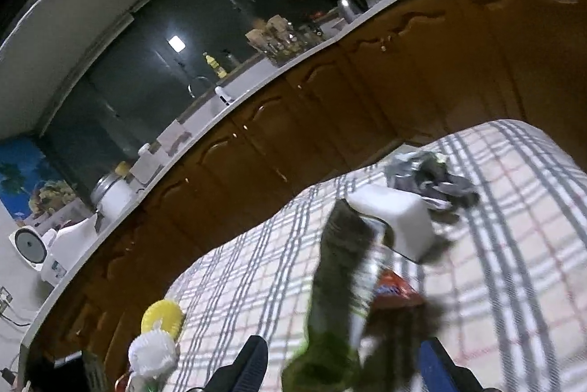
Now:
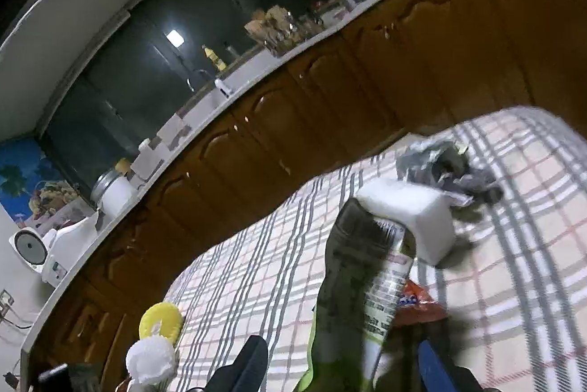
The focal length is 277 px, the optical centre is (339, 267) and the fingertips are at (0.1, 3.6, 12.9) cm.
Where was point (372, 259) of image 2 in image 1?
[358, 249]
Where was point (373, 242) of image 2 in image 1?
[359, 235]
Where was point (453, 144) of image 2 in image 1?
[433, 155]
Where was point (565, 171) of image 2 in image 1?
[536, 177]
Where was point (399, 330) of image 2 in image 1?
[383, 315]
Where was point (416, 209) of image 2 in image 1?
[398, 210]
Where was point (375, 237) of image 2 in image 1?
[361, 231]
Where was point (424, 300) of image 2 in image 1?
[405, 290]
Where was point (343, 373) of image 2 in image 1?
[335, 356]
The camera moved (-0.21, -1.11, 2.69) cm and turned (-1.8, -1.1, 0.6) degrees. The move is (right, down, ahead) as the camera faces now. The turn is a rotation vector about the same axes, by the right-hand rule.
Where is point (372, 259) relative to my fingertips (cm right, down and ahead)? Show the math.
Same point in image 1: (358, 249)
Lens distortion: small
With the camera's turn undone = (358, 249) rotated by (1.8, 1.1, -0.6) degrees = (363, 240)
Parallax in y = 240 − 259 = -19 px
Pixels from centre = 240 − 267 = -27 px
Depth = (focal length × move down − pixels from centre × move ahead) / parallax = (277 × (-1.11) − (-27) × 2.69) / (-19) = (-307.47 − (-72.63)) / (-19) = -234.84 / (-19) = 12.4 cm
Right of the camera = (x − centre x) × depth / focal length = (372 − 339) × 12.4 / 277 = 1.5 cm
Down from the camera = (y − centre y) × depth / focal length = (259 − 267) × 12.4 / 277 = -0.4 cm
Offset = (right, down, depth) − fingertips = (1.5, -0.4, 12.4) − (0.1, 3.6, 12.9) = (1.4, -4.0, -0.5) cm
Between the fingers? no
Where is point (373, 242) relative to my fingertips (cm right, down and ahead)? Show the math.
Same point in image 1: (359, 235)
Lens distortion: small
With the camera's turn undone = (359, 235) rotated by (1.8, 1.1, -0.6) degrees = (364, 226)
Parallax in y = 226 − 242 = -16 px
Pixels from centre = 226 − 267 = -41 px
Depth = (focal length × move down − pixels from centre × move ahead) / parallax = (277 × (-1.11) − (-41) × 2.69) / (-16) = (-307.47 − (-110.29)) / (-16) = -197.18 / (-16) = 12.3 cm
Right of the camera = (x − centre x) × depth / focal length = (373 − 339) × 12.3 / 277 = 1.5 cm
Down from the camera = (y − centre y) × depth / focal length = (242 − 267) × 12.3 / 277 = -1.1 cm
Offset = (right, down, depth) − fingertips = (1.5, -1.1, 12.3) − (0.1, 3.6, 12.9) = (1.4, -4.7, -0.6) cm
Between the fingers? no
